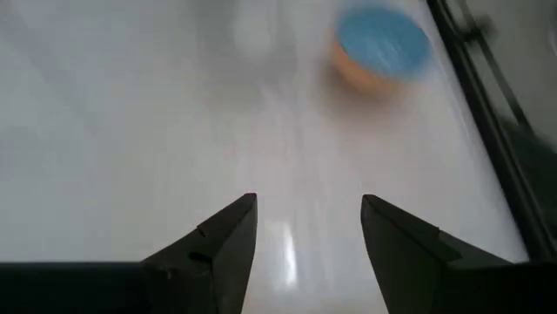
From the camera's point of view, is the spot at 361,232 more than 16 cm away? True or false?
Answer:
true
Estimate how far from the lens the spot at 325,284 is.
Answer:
Roughly 26.8 cm.
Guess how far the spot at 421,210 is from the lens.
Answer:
Depth: 32.6 cm.
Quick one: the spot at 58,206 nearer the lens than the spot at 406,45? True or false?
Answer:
true
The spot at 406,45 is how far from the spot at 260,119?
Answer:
Roughly 23.4 cm in a straight line.
